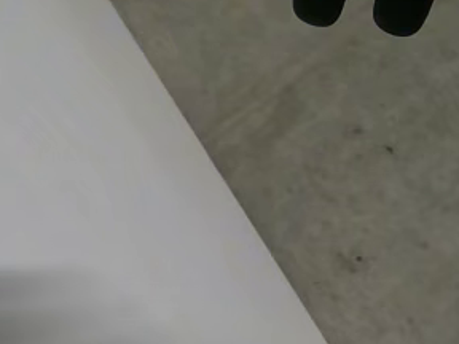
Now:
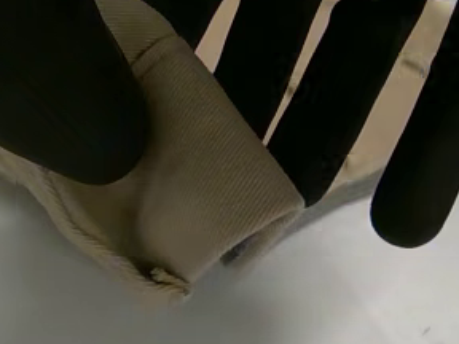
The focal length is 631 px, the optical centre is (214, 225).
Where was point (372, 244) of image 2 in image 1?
out of view
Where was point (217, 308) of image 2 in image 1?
out of view
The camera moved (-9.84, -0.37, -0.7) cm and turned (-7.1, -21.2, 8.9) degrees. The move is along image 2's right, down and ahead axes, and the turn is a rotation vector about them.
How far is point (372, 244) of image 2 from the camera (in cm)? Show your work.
Same point in image 1: out of view, so can't triangulate
Estimated depth ≈ 25.3 cm
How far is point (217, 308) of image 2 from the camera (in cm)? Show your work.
Same point in image 1: out of view, so can't triangulate
Estimated depth ≈ 19.2 cm
